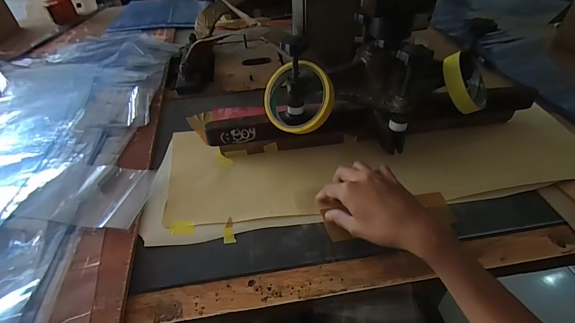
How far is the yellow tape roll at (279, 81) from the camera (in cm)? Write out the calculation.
Edges: (299, 60), (299, 134)
Physical size ≈ 9.9 cm
Apparent size = 134 - 60 = 74 px
Focal length ≈ 310 px
Distance = focal length · physical size / apparent size = 310 · 9.9 / 74 = 41.5 cm
